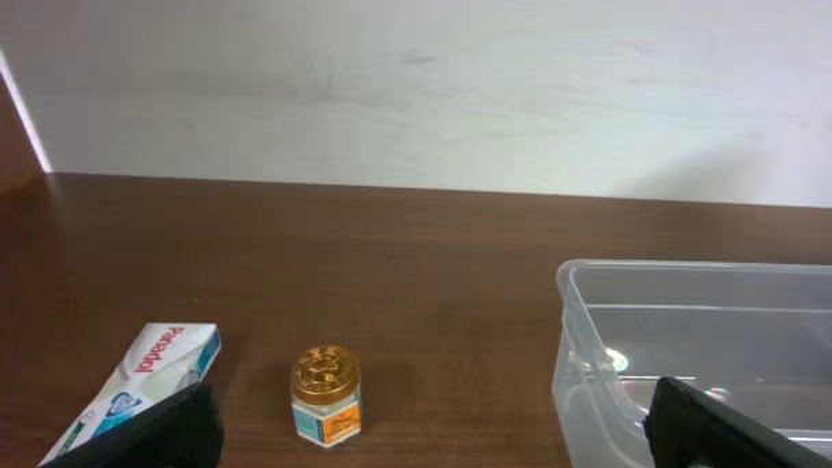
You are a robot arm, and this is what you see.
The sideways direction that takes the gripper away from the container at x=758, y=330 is left.
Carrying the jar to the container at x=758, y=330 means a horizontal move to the right in the frame.
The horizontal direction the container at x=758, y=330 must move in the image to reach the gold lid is left.
